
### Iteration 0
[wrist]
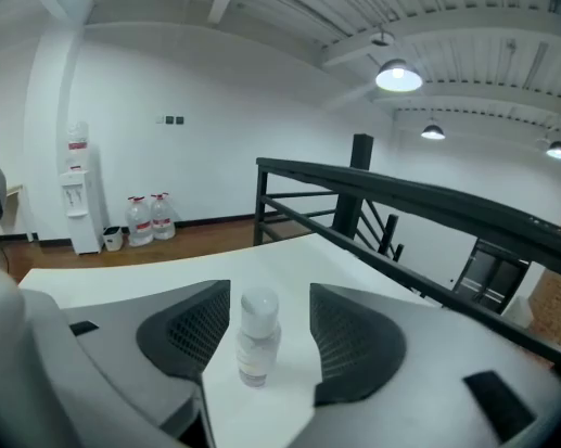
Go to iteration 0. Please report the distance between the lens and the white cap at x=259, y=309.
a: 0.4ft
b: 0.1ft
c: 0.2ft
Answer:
a
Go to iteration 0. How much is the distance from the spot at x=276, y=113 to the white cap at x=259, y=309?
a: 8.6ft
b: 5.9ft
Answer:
a

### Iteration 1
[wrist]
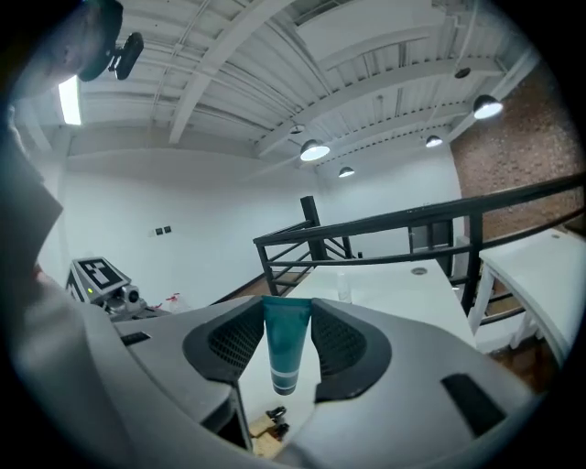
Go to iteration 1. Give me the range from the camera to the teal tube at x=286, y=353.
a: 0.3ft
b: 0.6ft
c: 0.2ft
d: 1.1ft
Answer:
a
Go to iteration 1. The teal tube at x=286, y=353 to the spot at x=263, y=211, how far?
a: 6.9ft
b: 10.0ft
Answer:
b
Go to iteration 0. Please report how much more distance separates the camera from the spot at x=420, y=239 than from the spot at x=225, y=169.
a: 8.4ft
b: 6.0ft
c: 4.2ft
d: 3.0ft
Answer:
b
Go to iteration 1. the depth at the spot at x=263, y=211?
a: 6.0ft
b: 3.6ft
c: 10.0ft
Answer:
c
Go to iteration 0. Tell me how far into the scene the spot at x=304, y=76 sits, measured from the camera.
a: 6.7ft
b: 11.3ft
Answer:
a
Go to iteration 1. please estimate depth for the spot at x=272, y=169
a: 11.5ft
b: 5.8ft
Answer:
a
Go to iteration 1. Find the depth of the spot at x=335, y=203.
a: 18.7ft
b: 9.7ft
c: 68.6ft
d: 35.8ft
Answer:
a
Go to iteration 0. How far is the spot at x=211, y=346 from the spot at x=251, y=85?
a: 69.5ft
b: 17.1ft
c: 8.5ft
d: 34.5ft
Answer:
c
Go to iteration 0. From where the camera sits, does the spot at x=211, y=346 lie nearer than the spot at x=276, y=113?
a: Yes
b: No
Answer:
a
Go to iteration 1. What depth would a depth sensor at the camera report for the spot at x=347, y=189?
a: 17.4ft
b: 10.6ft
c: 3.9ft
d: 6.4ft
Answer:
a
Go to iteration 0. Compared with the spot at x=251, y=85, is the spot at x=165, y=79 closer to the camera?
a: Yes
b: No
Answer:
a
